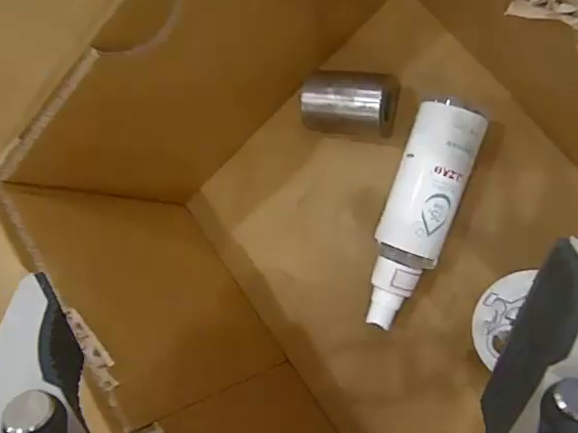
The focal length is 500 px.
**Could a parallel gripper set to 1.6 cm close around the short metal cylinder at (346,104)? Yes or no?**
No

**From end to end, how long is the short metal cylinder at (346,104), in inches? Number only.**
2.4

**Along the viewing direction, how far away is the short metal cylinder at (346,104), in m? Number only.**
0.300

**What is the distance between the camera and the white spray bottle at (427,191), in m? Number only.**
0.269

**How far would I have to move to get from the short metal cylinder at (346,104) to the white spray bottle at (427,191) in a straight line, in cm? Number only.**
7.6

